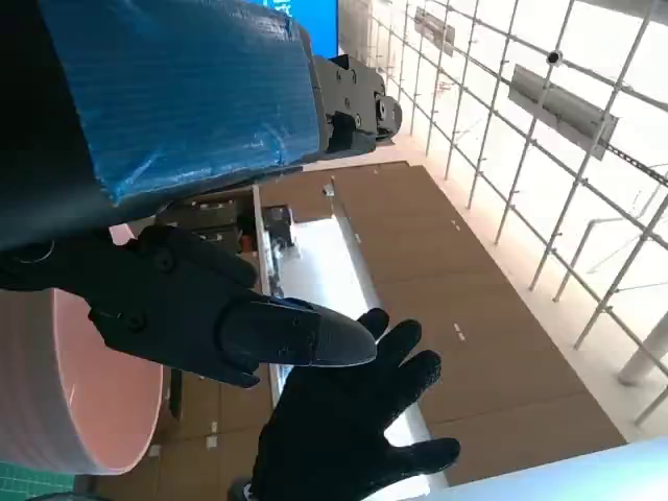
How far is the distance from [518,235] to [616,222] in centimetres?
84.6

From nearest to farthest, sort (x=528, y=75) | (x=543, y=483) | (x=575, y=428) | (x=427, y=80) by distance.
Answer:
(x=543, y=483), (x=575, y=428), (x=528, y=75), (x=427, y=80)

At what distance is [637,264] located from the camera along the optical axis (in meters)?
2.455

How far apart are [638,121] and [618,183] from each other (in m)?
0.365

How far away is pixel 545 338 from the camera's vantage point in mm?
2457

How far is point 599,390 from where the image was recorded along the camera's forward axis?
2.380m

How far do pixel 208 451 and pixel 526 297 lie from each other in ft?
7.502

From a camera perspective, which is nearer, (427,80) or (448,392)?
(448,392)

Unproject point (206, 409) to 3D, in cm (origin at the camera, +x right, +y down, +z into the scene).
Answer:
(-66.0, 81.8, 212.9)

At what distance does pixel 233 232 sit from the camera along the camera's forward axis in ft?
10.201

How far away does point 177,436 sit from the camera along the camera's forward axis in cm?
202.6

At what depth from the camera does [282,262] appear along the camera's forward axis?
3210mm

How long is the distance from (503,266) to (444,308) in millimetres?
833

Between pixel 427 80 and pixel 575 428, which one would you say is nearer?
pixel 575 428

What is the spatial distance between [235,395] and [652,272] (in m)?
2.496

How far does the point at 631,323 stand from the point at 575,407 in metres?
0.793

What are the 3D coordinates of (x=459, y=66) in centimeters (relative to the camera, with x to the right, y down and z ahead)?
(114.5, -168.2, 365.9)

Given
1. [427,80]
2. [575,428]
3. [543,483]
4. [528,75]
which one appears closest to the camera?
[543,483]

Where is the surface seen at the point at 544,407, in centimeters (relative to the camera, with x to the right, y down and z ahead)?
(112.2, 81.8, 214.9)

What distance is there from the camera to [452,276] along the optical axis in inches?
111.23

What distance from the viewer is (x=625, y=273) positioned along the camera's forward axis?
8.271 ft

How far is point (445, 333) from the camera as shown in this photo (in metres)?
2.484

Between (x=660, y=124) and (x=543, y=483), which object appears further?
(x=660, y=124)
